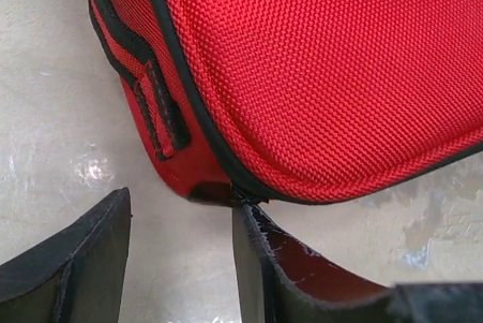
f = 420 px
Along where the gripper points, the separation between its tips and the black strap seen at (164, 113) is 1.7 centimeters.
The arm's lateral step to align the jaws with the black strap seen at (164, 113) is 0.4 centimeters to the left.
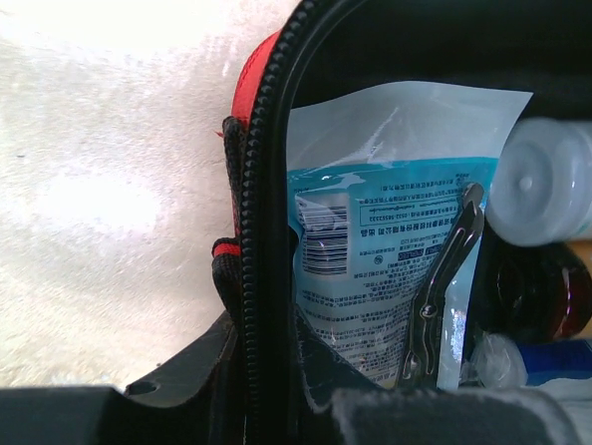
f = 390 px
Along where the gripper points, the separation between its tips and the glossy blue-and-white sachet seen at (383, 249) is 1.3 centimeters.
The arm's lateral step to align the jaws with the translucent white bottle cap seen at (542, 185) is 10.4 centimeters to the right.
